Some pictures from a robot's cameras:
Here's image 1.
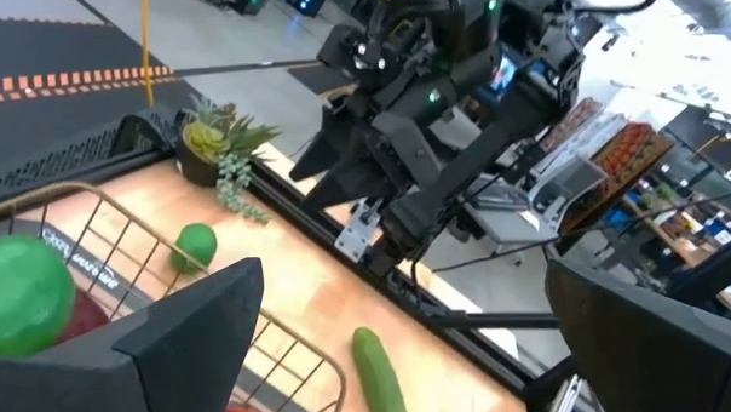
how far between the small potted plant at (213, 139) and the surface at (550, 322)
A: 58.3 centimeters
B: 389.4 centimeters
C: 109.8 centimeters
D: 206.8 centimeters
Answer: A
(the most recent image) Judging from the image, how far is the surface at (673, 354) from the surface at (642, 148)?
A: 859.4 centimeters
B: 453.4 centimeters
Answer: B
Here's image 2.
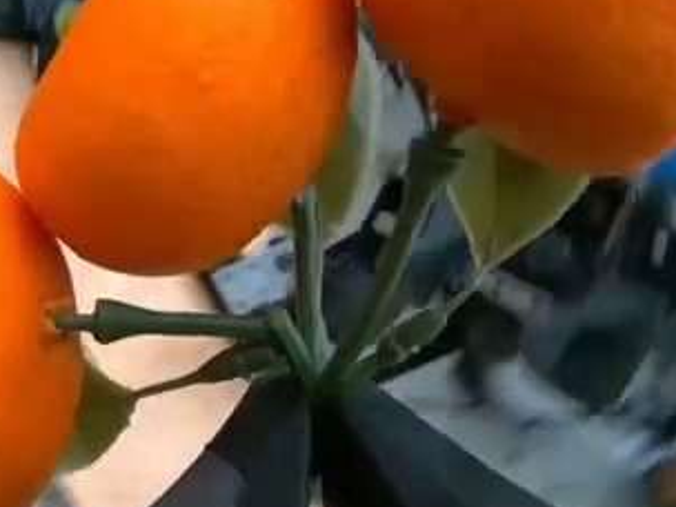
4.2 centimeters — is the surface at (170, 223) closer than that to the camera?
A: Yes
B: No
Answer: B
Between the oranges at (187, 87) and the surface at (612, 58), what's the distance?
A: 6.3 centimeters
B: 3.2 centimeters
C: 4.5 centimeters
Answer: C
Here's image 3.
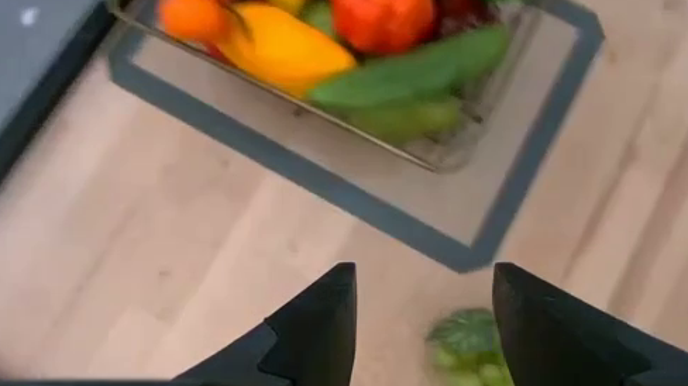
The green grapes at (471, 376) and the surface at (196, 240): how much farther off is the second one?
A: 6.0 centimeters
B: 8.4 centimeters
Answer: B
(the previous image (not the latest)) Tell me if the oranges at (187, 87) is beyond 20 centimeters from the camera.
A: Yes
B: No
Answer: B
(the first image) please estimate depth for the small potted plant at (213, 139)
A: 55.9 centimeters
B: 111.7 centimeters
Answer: A
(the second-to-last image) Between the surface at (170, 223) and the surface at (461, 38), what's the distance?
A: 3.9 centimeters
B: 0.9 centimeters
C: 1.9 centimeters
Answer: A
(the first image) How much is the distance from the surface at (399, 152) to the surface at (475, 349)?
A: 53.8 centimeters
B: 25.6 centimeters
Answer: A
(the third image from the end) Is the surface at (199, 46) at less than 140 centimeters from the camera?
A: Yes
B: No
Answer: B
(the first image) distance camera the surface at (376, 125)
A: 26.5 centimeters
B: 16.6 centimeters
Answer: A
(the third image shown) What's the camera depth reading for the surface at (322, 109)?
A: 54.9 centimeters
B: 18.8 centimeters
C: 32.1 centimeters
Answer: C
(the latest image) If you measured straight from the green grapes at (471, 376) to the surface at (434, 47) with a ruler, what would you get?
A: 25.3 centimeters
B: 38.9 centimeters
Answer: A
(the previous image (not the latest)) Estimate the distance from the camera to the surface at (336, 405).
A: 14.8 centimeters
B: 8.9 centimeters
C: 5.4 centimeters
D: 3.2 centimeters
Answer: B
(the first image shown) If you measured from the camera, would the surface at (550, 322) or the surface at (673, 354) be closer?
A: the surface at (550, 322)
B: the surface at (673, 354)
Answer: B
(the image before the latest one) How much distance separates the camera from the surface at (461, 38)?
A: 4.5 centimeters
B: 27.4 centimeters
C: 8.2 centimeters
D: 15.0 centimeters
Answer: C
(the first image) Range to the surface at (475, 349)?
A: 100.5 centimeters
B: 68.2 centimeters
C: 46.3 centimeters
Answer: B
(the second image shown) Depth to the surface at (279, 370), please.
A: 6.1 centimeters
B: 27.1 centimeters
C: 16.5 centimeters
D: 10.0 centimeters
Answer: D
